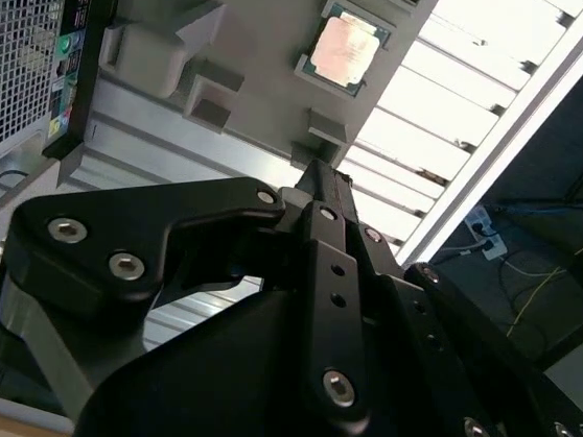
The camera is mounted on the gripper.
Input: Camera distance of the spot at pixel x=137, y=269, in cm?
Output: about 7.2 centimetres
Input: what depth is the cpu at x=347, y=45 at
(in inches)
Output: about 12.0 inches
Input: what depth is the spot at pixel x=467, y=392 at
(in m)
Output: about 0.074 metres
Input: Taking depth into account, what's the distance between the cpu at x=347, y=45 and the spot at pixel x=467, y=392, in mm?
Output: about 283 millimetres
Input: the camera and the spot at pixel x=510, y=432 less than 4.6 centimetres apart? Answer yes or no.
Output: no
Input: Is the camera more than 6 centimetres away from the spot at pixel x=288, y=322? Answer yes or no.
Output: yes
